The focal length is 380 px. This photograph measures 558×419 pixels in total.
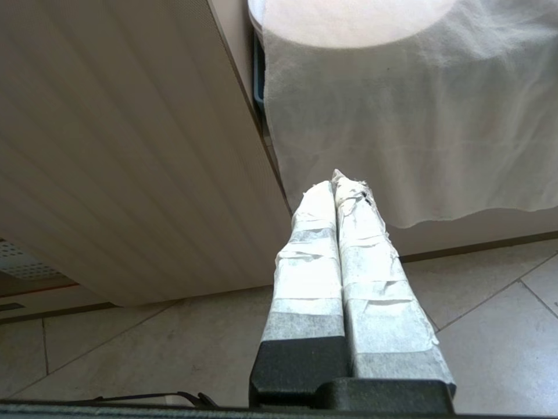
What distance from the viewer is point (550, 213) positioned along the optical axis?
58.1cm

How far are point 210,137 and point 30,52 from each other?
166 mm

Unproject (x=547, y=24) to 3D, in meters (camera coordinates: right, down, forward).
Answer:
(0.269, -0.186, 0.350)

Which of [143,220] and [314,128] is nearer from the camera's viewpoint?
[314,128]

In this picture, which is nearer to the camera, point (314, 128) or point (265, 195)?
point (314, 128)

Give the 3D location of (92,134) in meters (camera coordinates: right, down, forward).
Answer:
(-0.192, -0.078, 0.394)

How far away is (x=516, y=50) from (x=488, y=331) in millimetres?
470

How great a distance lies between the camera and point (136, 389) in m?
0.716

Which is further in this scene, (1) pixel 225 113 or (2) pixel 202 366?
(2) pixel 202 366

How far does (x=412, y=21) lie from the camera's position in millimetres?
361

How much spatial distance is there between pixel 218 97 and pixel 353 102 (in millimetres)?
139

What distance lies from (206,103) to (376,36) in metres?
0.180

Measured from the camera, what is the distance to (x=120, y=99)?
1.178ft

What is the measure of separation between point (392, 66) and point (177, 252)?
422 millimetres

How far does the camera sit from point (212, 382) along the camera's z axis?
0.686m

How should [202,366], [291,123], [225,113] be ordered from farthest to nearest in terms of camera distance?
[202,366] > [291,123] > [225,113]

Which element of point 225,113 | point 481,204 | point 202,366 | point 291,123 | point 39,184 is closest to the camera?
point 225,113

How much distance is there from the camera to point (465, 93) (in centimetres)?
37.6

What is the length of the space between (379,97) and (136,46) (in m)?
0.234

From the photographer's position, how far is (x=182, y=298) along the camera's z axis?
80.4 centimetres

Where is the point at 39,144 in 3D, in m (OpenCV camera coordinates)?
(-0.251, -0.069, 0.402)

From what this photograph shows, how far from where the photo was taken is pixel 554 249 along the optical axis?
2.170ft

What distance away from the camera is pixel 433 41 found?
35.4 cm
